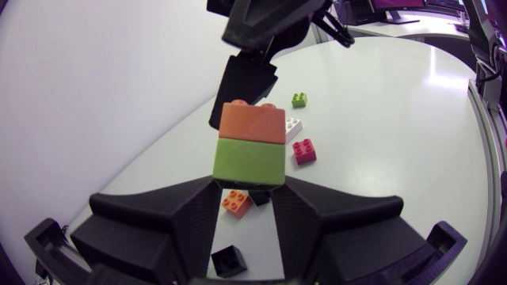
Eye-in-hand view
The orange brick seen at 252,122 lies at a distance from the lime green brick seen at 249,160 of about 0.019 m.
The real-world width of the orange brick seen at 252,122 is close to 0.018 m.
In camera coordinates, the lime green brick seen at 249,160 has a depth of 0.083 m.
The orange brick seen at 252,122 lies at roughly 0.089 m from the camera.
